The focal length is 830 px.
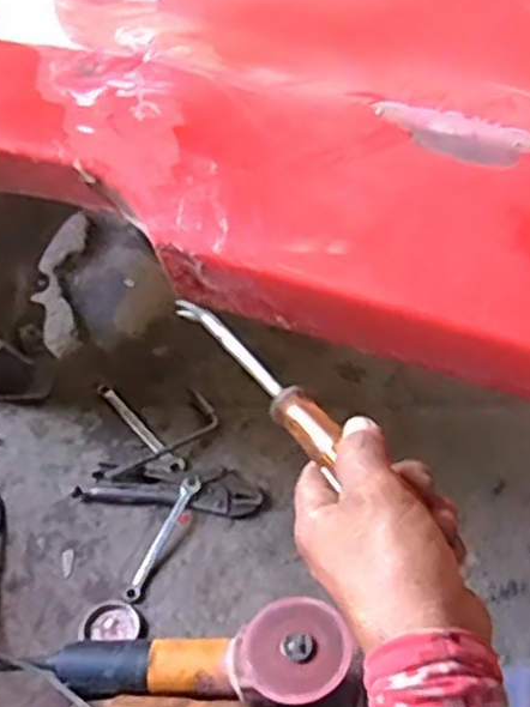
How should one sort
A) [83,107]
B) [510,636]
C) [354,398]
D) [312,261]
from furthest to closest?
[354,398], [510,636], [83,107], [312,261]

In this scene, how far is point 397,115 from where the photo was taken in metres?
0.460

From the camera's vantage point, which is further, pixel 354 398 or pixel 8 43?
pixel 354 398

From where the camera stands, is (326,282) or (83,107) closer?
(326,282)

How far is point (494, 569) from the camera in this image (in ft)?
3.014

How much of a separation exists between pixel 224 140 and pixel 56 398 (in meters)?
0.699

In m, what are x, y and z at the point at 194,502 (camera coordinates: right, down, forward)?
(-0.080, 0.180, 0.989)

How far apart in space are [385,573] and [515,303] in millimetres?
200

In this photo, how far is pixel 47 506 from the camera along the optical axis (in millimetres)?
1004

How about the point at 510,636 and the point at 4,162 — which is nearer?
the point at 4,162

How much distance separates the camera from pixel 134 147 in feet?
1.758

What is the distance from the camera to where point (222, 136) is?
506 millimetres

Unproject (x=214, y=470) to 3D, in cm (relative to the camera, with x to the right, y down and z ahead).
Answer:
(-6.0, 14.7, 102.8)

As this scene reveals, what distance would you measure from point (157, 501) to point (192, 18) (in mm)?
600

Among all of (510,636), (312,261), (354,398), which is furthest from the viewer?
(354,398)

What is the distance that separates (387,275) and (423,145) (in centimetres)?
7.3

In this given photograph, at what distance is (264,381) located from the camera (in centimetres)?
45.5

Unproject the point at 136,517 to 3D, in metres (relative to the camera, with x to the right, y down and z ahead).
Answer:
(-0.147, 0.194, 0.980)

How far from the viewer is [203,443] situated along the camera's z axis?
3.445 feet

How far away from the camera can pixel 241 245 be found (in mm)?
516

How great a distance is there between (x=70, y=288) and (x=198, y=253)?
805mm

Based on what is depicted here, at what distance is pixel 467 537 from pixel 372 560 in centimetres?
65.7

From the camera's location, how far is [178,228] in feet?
1.745
